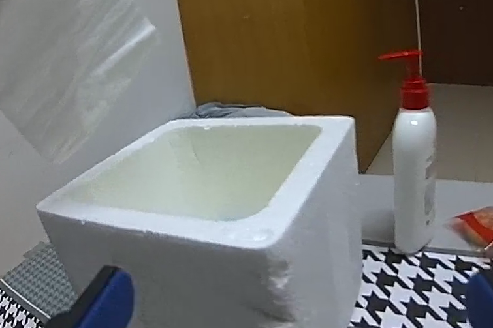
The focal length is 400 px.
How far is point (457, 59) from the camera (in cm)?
356.6
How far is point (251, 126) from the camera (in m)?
0.33
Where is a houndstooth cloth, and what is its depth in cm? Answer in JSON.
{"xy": [429, 312], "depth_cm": 31.5}
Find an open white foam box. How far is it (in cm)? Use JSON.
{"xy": [207, 266], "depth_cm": 18.2}
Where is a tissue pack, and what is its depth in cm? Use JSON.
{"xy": [70, 25], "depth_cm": 17.7}
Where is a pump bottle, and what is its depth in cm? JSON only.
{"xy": [414, 168], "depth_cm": 35.7}
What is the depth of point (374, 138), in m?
2.37
